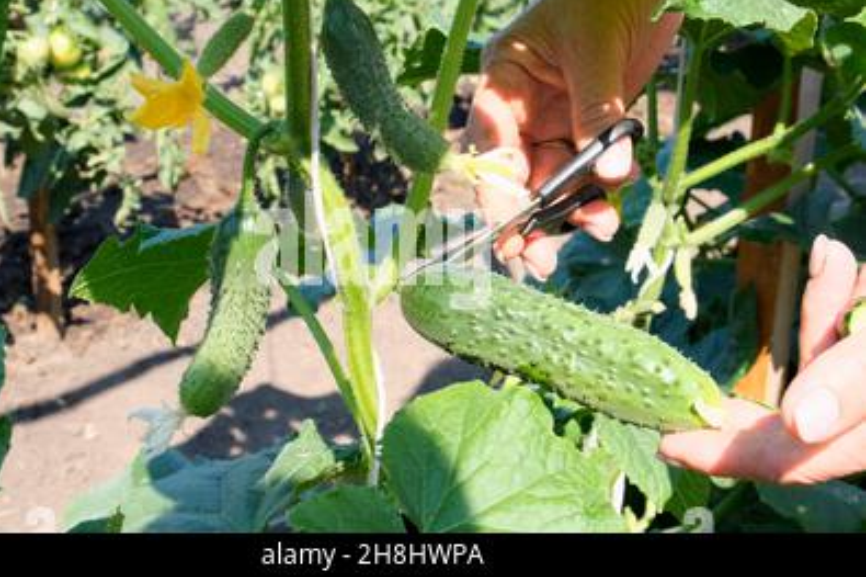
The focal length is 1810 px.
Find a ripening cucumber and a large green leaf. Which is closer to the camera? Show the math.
Ripening cucumber: pixel (562, 347), depth: about 70.2 cm
Large green leaf: pixel (207, 490), depth: about 84.4 cm
Depths: 70.2 < 84.4
Answer: ripening cucumber
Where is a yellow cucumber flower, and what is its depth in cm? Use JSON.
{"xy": [174, 106], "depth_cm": 64.5}
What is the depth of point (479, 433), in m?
0.730
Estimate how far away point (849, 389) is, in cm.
70.4
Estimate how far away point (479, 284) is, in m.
0.719
